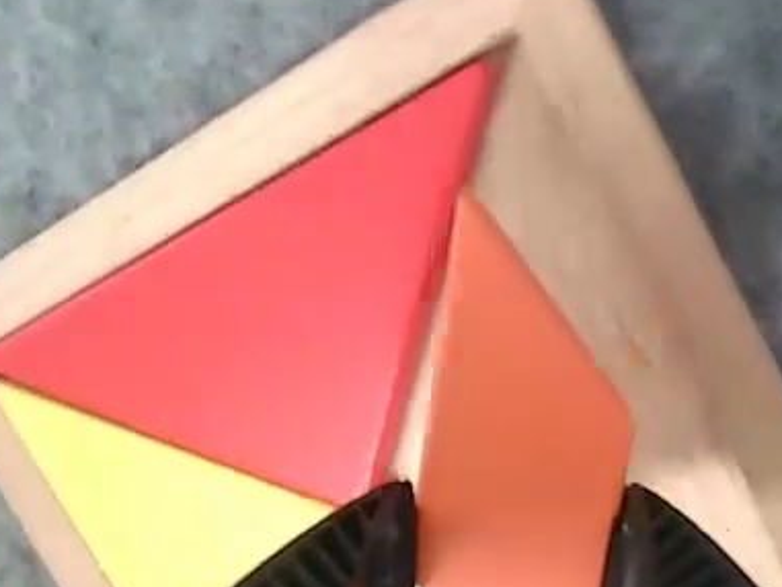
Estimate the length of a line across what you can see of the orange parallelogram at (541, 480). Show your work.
Physical size ~ 2.5 cm
Opposite edges: (421, 464), (620, 491)
Size in pixels = sqrt((620 - 421)**2 + (491 - 464)**2) = 201 px
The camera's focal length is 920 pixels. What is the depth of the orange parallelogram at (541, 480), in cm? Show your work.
Distance from the camera = focal length * physical size / size in pixels = 920 * 2.5 / 201 = 11.4 cm
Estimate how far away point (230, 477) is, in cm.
14.5
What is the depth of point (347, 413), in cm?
13.7
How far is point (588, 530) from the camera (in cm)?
11.5
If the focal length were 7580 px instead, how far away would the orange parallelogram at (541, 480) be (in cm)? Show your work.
Distance from the camera = focal length * physical size / size in pixels = 7580 * 2.5 / 201 = 94.3 cm
